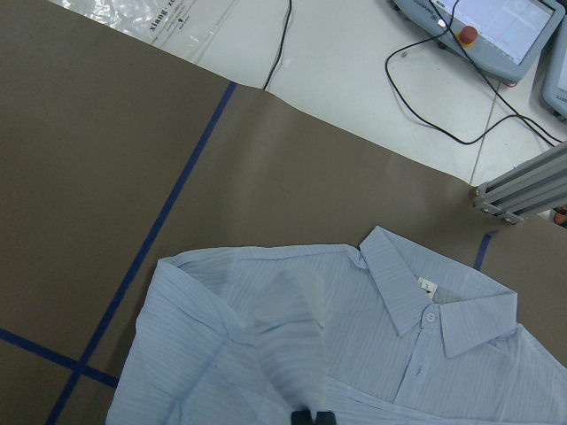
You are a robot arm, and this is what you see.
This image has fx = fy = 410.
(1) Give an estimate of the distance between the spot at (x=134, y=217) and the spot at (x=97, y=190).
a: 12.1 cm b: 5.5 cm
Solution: b
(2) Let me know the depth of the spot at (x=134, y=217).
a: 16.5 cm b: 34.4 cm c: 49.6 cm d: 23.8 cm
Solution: c
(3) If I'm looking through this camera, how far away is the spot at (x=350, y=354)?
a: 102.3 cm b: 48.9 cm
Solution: b
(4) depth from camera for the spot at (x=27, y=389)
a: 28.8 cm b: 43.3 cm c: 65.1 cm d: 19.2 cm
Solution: b
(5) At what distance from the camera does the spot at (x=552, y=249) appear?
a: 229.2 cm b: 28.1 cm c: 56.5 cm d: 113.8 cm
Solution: c
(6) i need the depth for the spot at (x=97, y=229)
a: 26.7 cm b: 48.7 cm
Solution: b
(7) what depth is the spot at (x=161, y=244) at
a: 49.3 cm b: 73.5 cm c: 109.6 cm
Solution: a
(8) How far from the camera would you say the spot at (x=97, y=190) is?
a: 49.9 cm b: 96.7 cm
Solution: a
